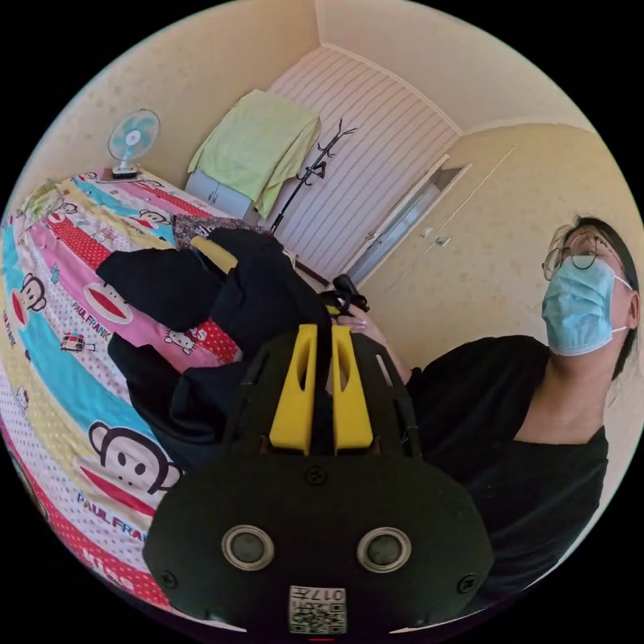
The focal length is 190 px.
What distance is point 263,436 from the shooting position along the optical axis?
6.2cm

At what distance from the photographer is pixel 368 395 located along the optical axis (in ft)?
0.254

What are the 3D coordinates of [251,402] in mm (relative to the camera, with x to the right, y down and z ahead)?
(-30, 31, 72)

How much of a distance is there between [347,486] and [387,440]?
2.5 cm

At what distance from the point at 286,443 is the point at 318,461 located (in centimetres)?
1.6

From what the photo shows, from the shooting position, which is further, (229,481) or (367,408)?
(367,408)

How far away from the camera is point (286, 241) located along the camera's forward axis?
218.7cm

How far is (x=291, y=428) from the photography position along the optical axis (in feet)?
0.213

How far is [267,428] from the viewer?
0.064m

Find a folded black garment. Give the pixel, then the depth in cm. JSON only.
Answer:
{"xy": [158, 285], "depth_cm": 33.2}

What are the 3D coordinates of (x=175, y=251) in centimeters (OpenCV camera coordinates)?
(-41.0, -21.4, 39.8)

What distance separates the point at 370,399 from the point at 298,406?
0.100 ft

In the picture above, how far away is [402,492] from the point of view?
0.040m

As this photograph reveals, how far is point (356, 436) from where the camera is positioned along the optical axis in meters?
0.063

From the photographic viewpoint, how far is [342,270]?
2.409 meters

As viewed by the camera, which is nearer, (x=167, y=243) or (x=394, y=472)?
(x=394, y=472)

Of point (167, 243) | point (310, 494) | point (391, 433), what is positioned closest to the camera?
point (310, 494)

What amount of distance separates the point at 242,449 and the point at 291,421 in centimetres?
2.1
